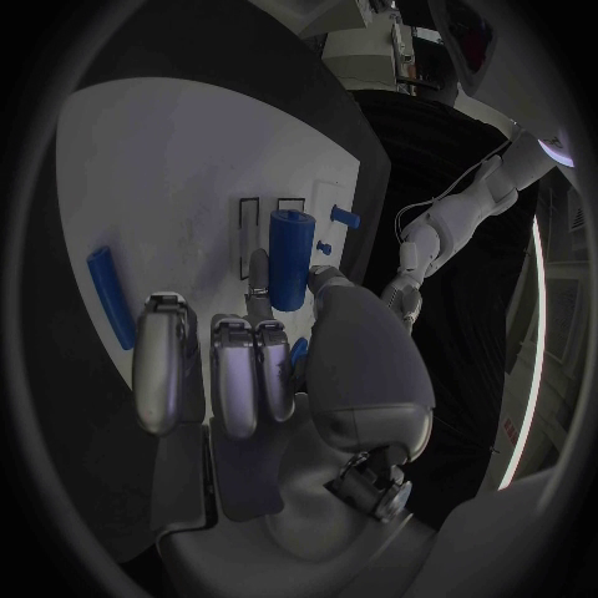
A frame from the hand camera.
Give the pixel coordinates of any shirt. Not found.
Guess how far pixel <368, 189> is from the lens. About 377 mm.
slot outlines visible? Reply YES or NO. YES.
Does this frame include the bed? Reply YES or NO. NO.
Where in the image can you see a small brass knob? Not found.
